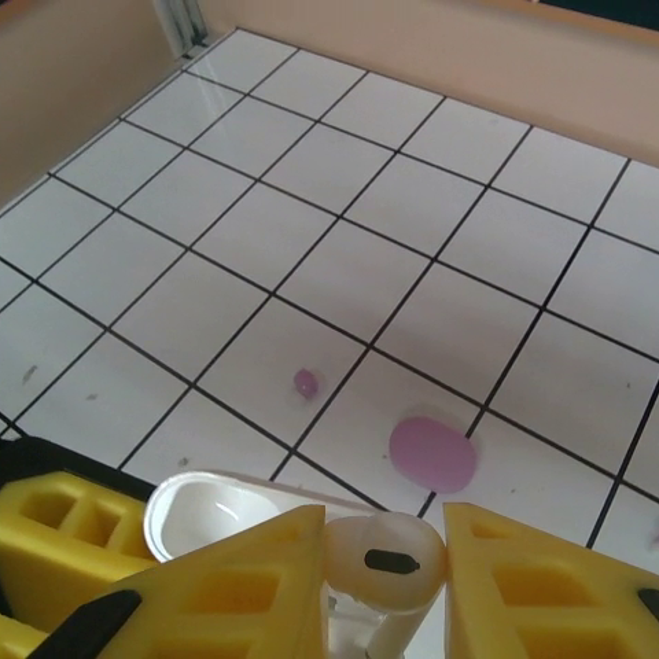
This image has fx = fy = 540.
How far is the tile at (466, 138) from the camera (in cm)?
57.1
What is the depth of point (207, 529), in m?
0.117
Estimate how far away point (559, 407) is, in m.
0.389
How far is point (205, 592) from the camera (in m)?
0.069
